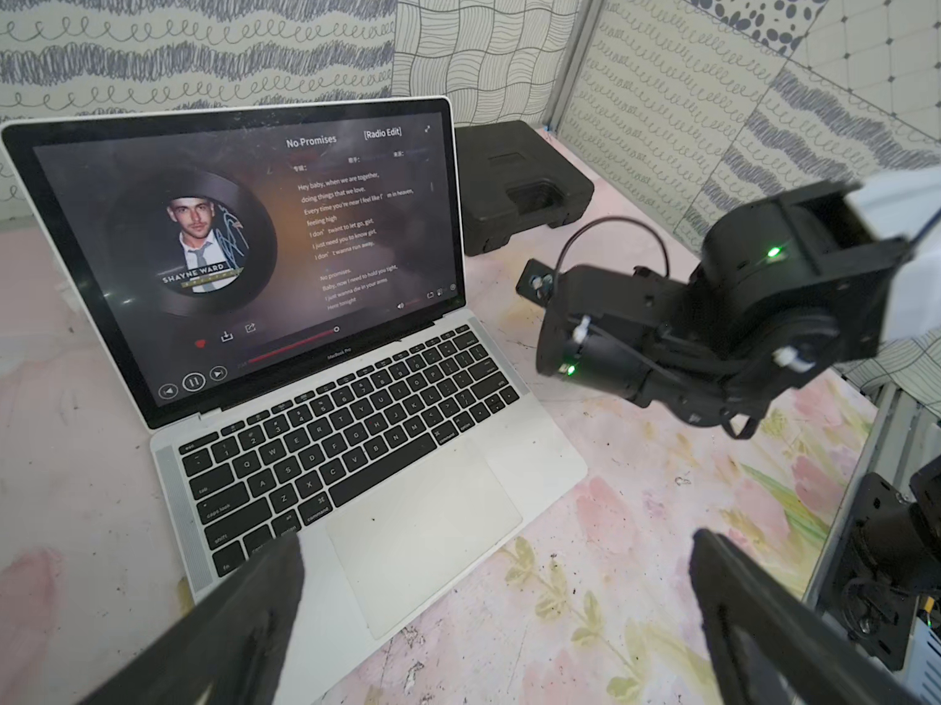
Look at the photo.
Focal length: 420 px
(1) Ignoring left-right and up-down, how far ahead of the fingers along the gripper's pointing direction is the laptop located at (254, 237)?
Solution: 25.5 centimetres
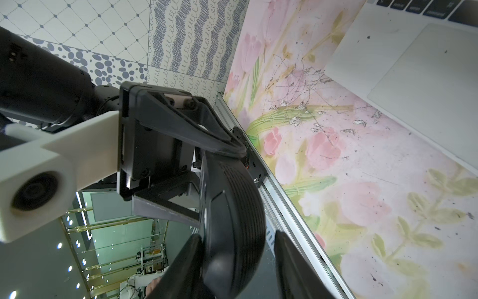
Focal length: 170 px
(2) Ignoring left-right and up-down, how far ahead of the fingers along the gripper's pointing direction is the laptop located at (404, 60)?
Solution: 15.7 centimetres
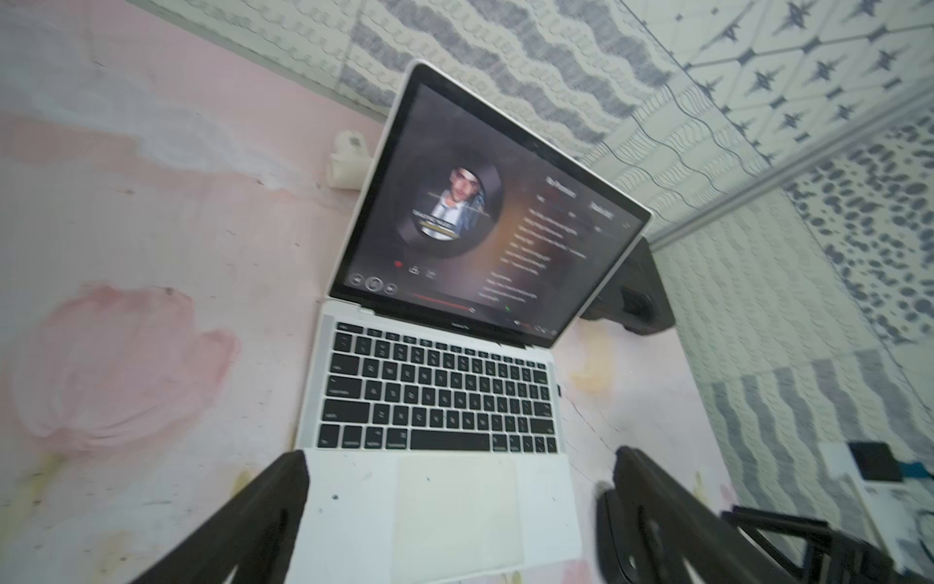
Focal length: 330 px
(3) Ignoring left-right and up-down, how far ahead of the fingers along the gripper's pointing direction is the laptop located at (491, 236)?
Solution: 24.5 centimetres
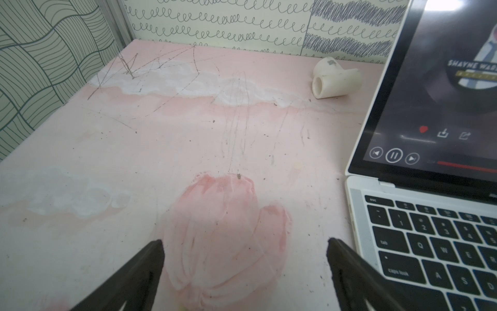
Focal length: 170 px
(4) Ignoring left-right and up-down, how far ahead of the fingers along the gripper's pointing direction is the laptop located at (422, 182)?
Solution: 8.6 centimetres
